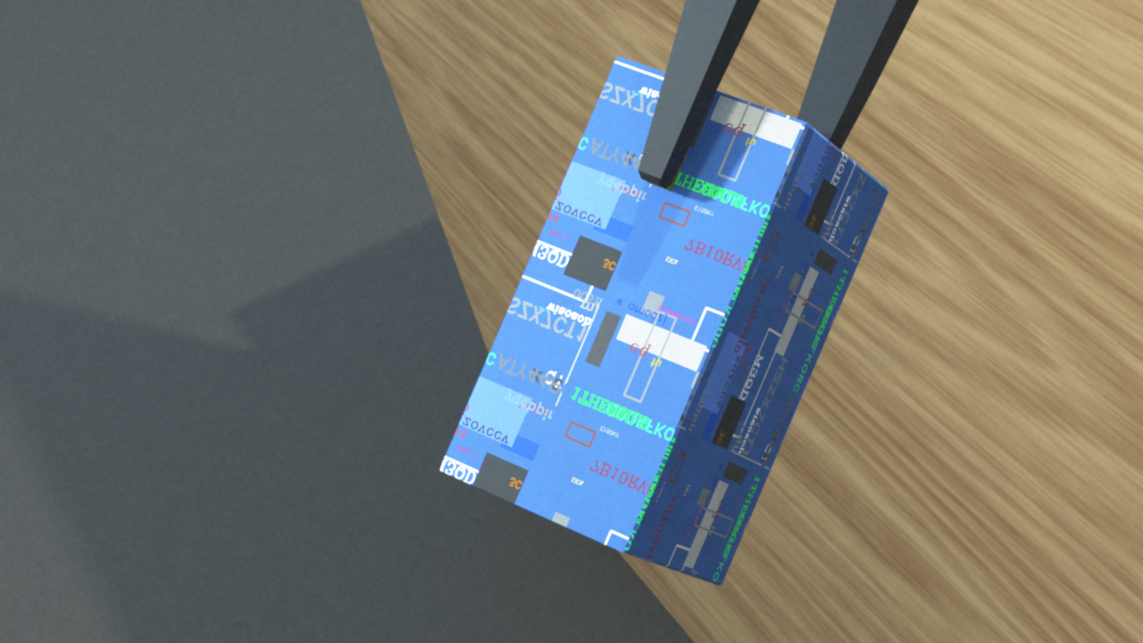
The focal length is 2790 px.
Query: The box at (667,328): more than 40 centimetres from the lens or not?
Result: Yes.
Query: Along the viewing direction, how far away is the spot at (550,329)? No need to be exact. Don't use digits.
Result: Seventy-six centimetres.
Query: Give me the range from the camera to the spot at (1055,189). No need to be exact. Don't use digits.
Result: One hundred eighteen centimetres.
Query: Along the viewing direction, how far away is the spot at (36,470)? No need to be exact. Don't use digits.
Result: Two hundred ninety-two centimetres.
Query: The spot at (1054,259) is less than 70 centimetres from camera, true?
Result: No.
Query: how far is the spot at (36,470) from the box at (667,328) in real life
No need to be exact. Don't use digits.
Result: Two hundred twenty-six centimetres.
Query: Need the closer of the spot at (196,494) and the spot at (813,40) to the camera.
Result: The spot at (813,40).
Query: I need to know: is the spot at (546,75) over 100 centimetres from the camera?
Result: Yes.
